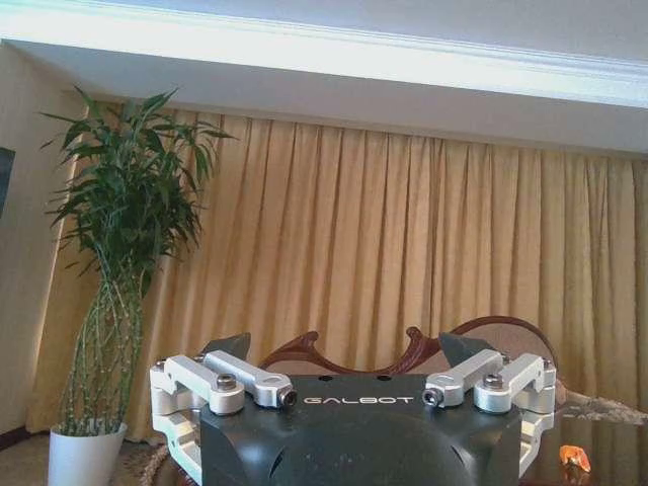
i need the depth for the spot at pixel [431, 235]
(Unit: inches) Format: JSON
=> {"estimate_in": 111.1}
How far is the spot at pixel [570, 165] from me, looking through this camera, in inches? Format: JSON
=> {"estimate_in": 116.7}
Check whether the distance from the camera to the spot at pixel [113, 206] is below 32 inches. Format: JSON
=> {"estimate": false}
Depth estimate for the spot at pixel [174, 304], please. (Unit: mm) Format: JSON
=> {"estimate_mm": 2690}
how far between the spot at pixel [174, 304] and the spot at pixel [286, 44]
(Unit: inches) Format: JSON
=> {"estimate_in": 69.7}
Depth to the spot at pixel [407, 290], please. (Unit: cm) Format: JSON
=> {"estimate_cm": 270.8}
